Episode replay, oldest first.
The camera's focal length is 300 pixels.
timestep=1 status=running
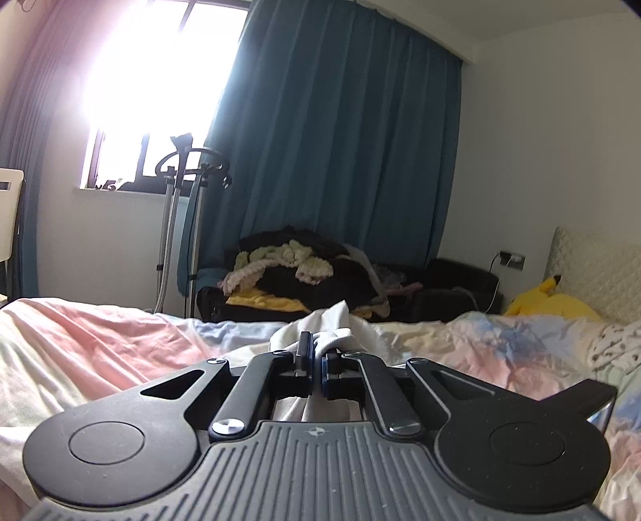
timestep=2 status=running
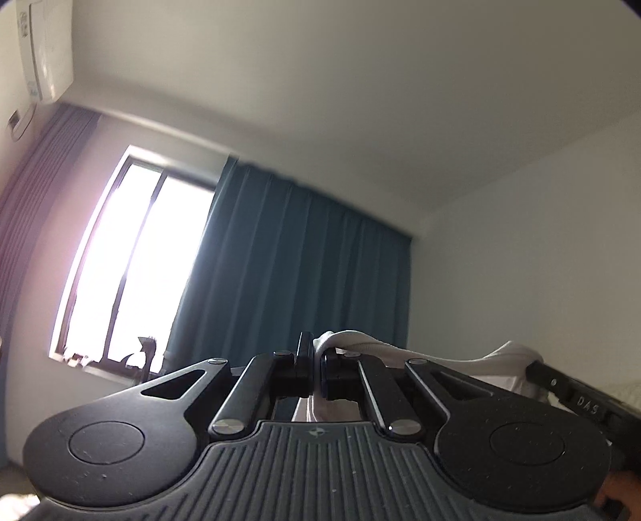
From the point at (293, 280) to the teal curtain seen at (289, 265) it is 0.3 ft.
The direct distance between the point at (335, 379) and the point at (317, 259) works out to 6.4 ft.
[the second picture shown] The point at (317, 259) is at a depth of 6.7 ft.
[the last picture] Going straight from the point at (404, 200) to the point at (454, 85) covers 3.9 ft.
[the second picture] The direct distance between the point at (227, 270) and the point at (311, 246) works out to 2.0 ft.
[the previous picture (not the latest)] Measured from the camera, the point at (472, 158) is 6.0 ft away.
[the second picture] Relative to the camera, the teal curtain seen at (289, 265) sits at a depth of 6.4 ft.
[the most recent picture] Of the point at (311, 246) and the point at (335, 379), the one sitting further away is the point at (311, 246).
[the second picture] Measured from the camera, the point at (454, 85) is 4.1 ft away.
